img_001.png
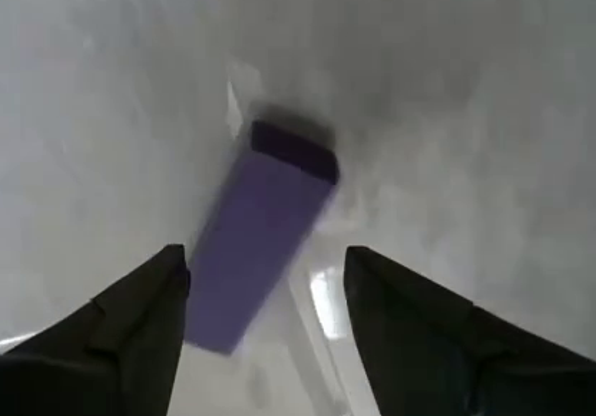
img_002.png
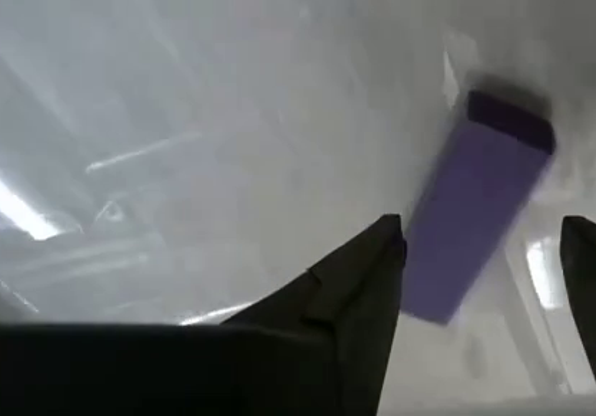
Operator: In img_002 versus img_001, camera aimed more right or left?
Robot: left
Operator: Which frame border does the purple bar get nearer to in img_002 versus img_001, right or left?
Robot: right
